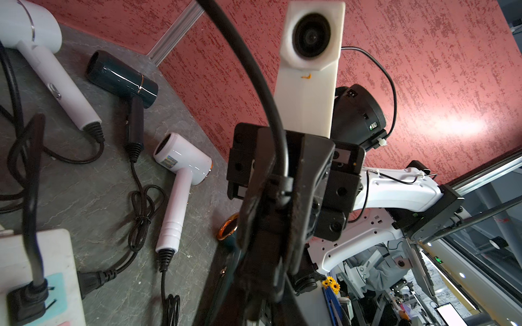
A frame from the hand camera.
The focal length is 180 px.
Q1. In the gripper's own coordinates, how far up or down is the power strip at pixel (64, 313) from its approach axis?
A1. down: 10.4 cm

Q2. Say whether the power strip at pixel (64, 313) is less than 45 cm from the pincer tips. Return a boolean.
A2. true

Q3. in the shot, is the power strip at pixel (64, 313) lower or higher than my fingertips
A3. lower

